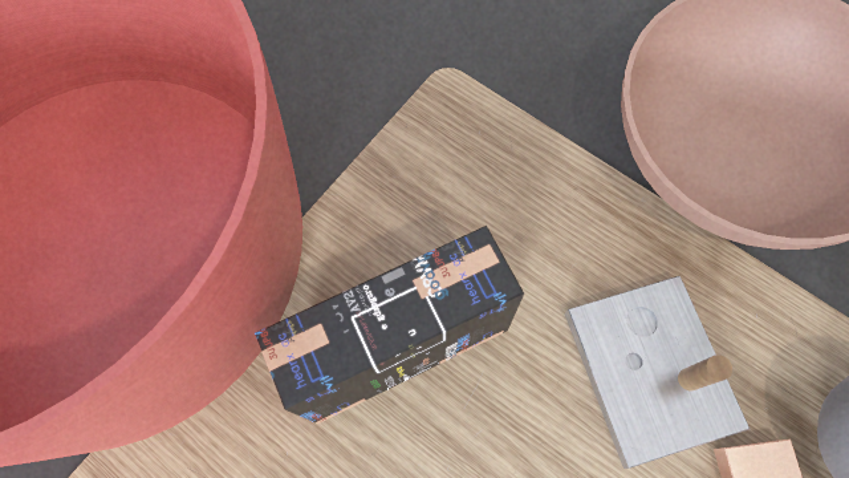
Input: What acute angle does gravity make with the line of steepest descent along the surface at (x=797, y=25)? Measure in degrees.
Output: 24 deg
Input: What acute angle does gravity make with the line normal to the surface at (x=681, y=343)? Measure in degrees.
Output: 0 deg
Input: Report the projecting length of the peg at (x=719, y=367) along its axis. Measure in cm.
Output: 3.6 cm
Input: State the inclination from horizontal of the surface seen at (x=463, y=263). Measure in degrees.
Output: 0 deg
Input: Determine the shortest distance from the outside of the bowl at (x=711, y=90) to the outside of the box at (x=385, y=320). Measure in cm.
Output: 8.9 cm
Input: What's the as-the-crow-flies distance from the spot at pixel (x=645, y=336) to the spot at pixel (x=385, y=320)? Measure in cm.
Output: 14.1 cm
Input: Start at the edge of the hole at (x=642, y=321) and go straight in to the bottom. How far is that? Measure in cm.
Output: 0.3 cm
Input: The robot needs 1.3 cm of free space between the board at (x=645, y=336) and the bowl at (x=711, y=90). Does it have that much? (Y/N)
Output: Y
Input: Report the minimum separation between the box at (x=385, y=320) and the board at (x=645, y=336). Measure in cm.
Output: 3.1 cm
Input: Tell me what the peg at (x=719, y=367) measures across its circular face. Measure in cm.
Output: 1.1 cm
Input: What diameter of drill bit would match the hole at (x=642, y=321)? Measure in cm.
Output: 1.5 cm
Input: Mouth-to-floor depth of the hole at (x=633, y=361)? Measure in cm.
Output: 0.4 cm
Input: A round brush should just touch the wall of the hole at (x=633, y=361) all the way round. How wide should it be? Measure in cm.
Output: 0.8 cm
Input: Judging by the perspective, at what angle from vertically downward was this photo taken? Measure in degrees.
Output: 20 deg
